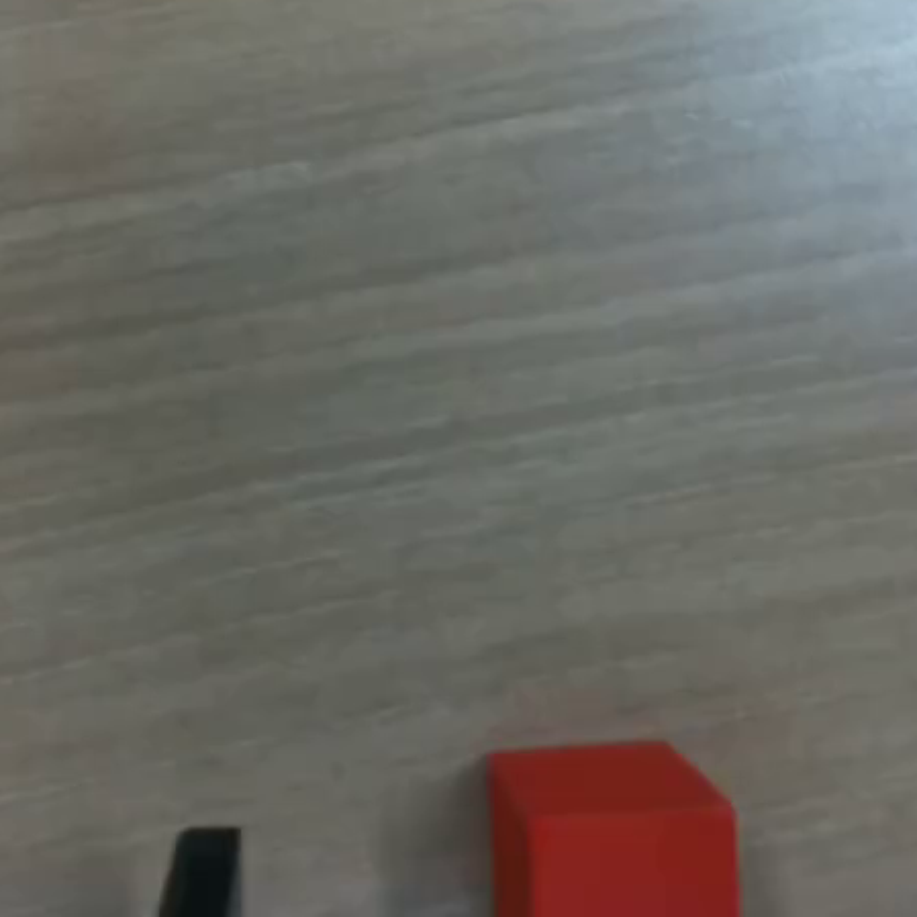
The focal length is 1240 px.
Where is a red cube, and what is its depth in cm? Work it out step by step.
Location: (613, 830)
Edge pixels: (493, 829), (736, 829)
Size in the image = 736 - 493 = 243 px
Physical size: about 3.2 cm
Distance = focal length * physical size / size in the image = 1240 * 3.2 / 243 = 16.3 cm
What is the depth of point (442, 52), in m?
0.17
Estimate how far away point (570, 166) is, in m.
0.17
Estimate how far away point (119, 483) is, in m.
0.17
